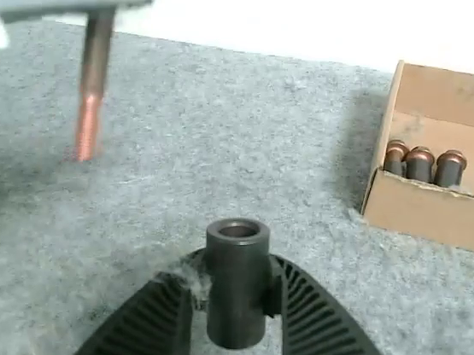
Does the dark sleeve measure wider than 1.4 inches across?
no
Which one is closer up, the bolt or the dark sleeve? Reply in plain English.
The dark sleeve is closest.
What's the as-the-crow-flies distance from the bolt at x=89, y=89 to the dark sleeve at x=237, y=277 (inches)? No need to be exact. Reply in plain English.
It's about 4 inches.
